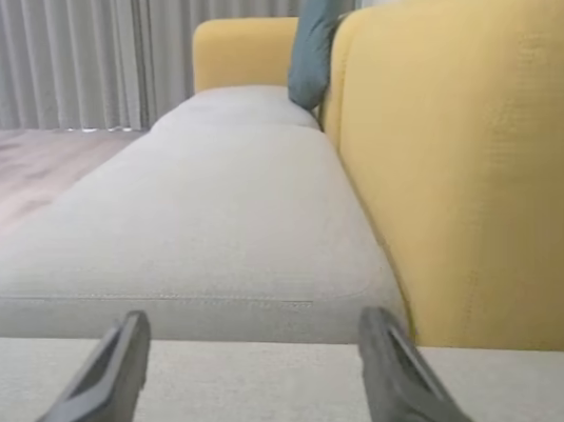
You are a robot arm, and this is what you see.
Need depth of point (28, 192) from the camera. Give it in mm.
Looks like 2181 mm.
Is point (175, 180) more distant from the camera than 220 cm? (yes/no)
no
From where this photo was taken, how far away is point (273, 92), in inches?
95 in, roughly.
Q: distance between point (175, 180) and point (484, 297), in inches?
22 in or so.
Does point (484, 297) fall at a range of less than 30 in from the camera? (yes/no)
yes
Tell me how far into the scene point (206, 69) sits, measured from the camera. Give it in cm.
Close to 282 cm.
